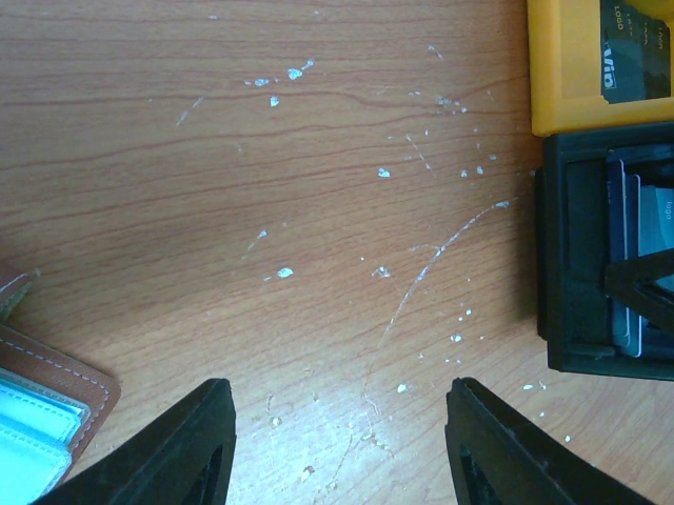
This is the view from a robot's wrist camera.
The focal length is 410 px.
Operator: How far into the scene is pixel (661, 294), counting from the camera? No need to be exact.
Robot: 7 in
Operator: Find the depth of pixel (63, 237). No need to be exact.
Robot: 5 in
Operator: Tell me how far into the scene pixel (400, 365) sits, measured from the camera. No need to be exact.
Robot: 8 in
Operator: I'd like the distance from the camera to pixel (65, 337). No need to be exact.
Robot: 5 in
